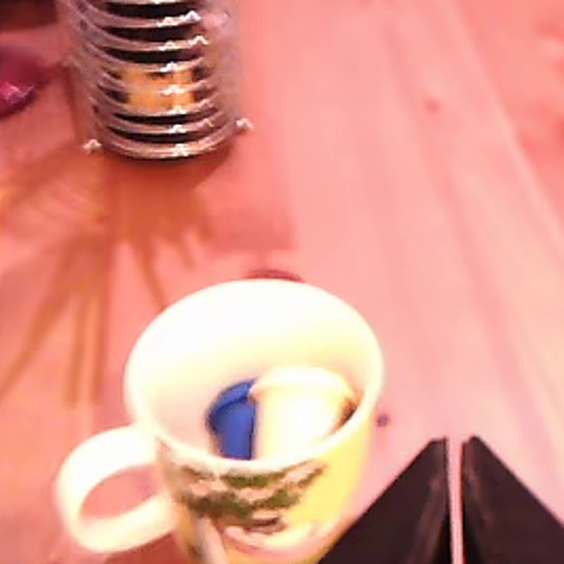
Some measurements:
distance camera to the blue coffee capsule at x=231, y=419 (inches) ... 13.7
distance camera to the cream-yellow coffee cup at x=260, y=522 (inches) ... 12.1
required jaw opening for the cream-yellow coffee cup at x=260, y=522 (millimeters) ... 78
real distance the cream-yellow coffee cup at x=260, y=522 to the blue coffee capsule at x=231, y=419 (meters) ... 0.051
